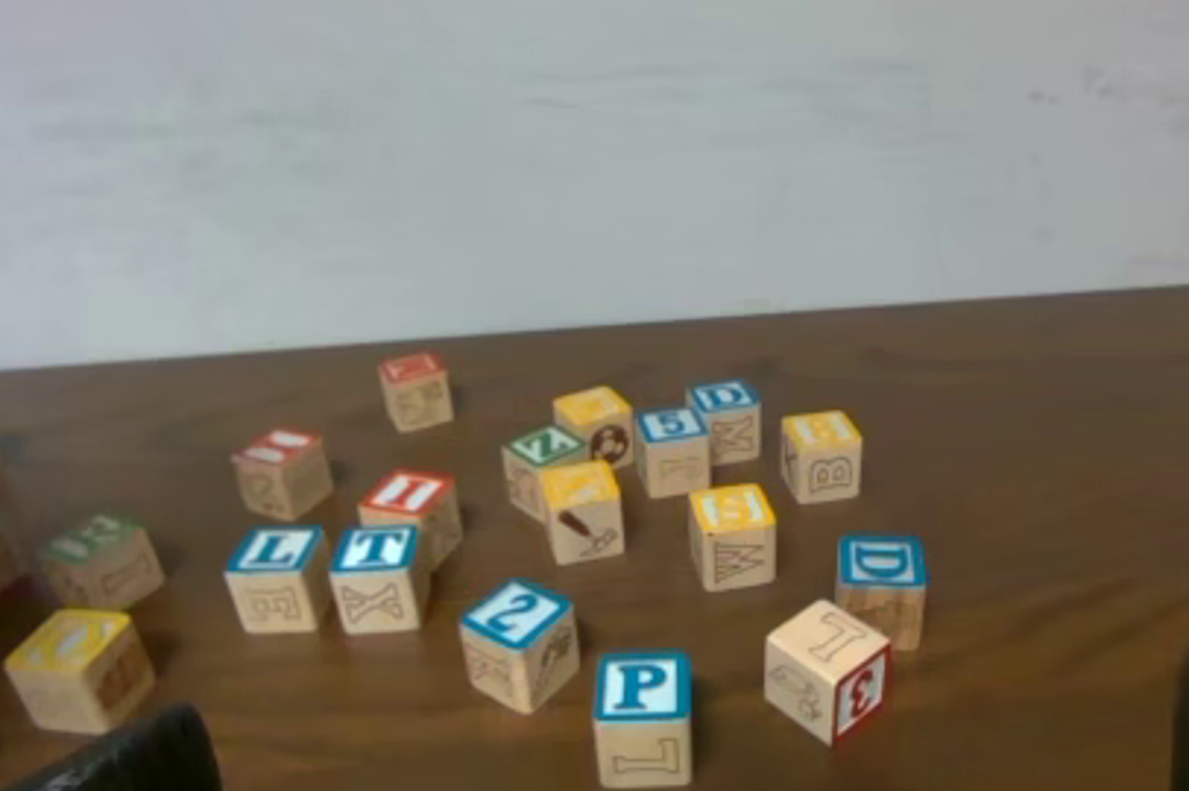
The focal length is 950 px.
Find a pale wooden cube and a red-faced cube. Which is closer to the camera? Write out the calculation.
Pale wooden cube: at (824, 654), depth ≈ 30.8 cm
Red-faced cube: at (414, 496), depth ≈ 39.8 cm
Comparison: 30.8 < 39.8
Closer: pale wooden cube
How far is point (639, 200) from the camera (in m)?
0.588
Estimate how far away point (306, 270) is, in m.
0.585
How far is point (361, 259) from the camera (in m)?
0.586
